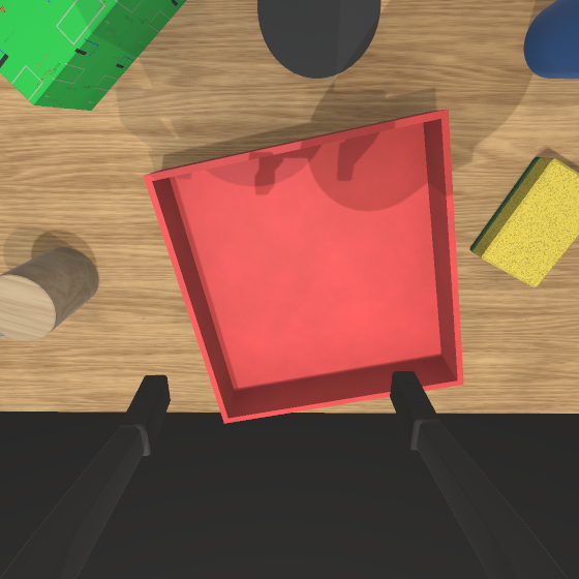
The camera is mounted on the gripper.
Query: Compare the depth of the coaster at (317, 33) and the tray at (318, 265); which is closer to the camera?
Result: The coaster.
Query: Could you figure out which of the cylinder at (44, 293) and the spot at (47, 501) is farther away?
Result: The spot at (47, 501).
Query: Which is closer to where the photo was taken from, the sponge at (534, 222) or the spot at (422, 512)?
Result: The sponge at (534, 222).
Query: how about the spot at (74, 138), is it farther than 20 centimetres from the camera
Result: Yes.
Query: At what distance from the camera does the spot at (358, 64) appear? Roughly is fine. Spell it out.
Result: Thirty centimetres.
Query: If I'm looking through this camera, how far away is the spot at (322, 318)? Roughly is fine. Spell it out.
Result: Thirty-seven centimetres.
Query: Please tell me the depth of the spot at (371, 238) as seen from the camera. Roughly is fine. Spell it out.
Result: Thirty-four centimetres.
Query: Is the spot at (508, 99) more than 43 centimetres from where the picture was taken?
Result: No.
